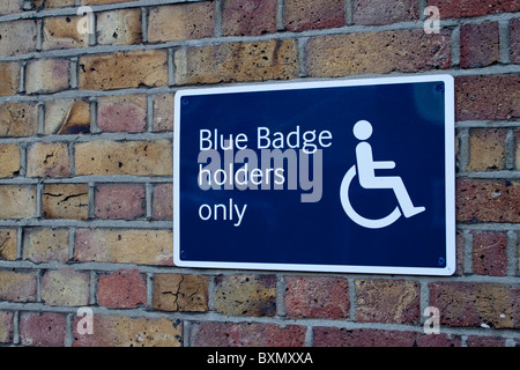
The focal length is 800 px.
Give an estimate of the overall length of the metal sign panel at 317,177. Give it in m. around 0.43 m
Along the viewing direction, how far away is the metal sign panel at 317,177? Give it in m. Estimated at 1.23 m.
